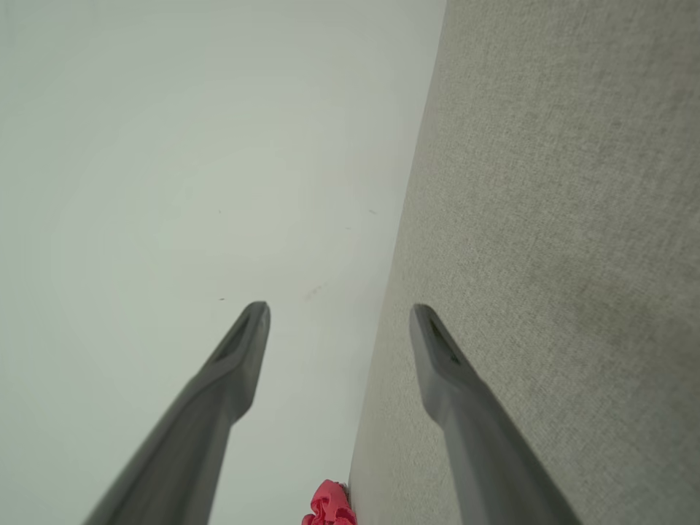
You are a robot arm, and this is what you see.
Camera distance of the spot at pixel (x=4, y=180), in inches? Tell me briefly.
It's about 19.0 inches away.
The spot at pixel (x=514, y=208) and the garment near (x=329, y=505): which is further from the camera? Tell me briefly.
The more distant is the garment near (x=329, y=505).
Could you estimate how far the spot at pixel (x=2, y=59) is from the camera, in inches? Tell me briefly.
Roughly 16.4 inches.
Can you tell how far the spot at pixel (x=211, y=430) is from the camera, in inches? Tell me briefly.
2.7 inches or so.
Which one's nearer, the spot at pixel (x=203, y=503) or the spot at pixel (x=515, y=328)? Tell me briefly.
The nearer one is the spot at pixel (x=203, y=503).
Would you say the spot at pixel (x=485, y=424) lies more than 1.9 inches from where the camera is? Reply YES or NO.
YES.
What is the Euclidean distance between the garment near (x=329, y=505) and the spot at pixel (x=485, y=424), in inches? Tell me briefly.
Roughly 23.0 inches.
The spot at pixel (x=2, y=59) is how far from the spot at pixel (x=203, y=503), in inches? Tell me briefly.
Roughly 24.1 inches.
